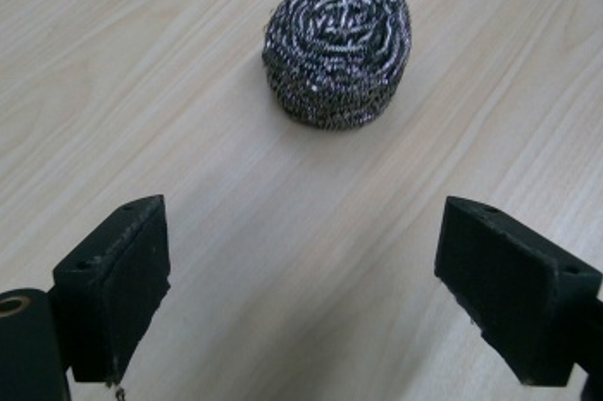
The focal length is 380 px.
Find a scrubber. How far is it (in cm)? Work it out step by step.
Location: (338, 55)
Endpoints: (262, 59), (407, 59)
Size in the image = 407 − 262 = 145 px
True size ≈ 5.4 cm
Distance = focal length × true size ÷ size in the image = 380 × 5.4 ÷ 145 = 14.2 cm
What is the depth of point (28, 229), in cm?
15.8
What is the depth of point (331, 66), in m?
0.132
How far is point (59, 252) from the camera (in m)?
0.154
